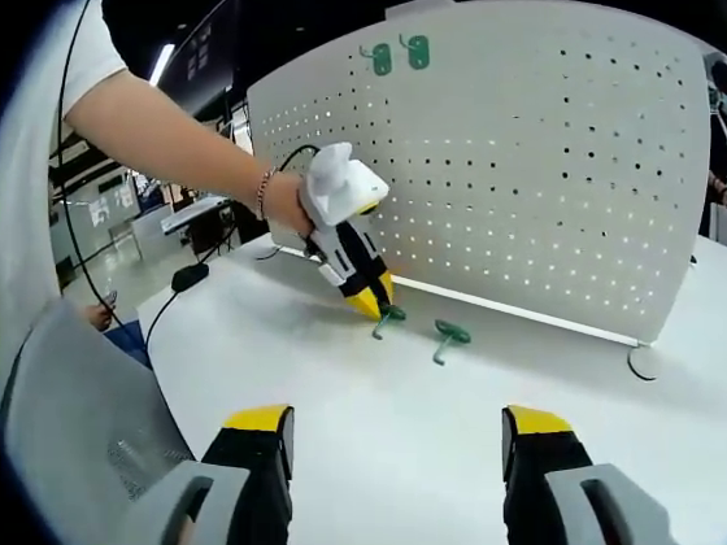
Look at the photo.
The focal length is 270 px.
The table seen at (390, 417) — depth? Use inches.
8.4 in from the camera.
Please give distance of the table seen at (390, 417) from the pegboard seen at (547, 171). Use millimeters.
About 276 mm apart.
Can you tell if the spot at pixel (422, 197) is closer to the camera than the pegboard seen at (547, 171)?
no
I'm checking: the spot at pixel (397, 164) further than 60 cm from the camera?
no
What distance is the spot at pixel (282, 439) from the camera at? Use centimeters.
It's roughly 8.2 cm from the lens.
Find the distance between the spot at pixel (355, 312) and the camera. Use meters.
Maybe 0.363 m.
